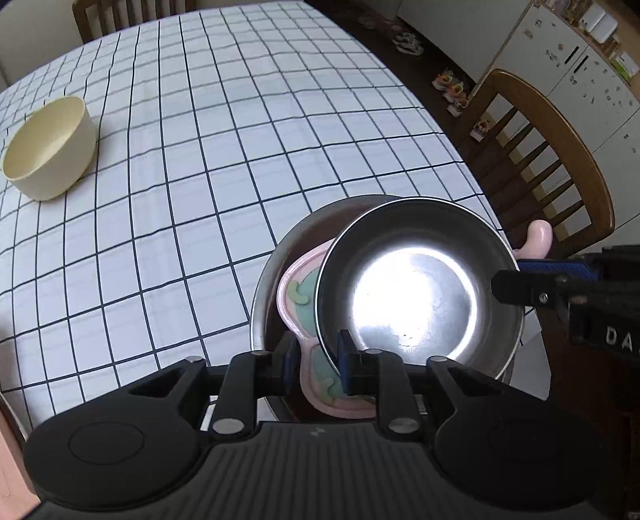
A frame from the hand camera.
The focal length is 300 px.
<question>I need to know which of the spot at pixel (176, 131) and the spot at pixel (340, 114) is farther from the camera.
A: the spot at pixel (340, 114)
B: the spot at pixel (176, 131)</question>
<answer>A: the spot at pixel (340, 114)</answer>
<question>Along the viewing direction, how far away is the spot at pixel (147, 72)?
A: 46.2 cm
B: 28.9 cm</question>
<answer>B: 28.9 cm</answer>
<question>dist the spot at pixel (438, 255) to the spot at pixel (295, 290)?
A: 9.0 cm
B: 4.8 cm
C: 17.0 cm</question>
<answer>A: 9.0 cm</answer>
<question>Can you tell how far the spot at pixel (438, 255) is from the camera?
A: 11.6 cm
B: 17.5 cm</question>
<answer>B: 17.5 cm</answer>
